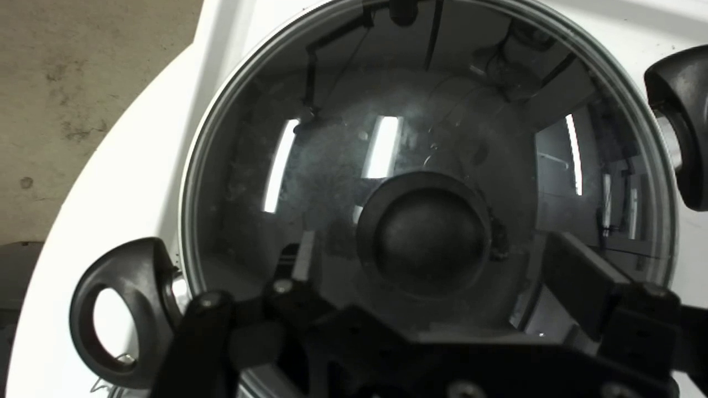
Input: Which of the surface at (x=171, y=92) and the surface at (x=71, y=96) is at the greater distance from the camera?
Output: surface at (x=71, y=96)
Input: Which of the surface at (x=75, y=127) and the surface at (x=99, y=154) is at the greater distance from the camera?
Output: surface at (x=75, y=127)
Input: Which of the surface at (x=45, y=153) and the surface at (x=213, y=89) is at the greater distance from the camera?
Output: surface at (x=45, y=153)
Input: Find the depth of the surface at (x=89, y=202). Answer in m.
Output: 0.365
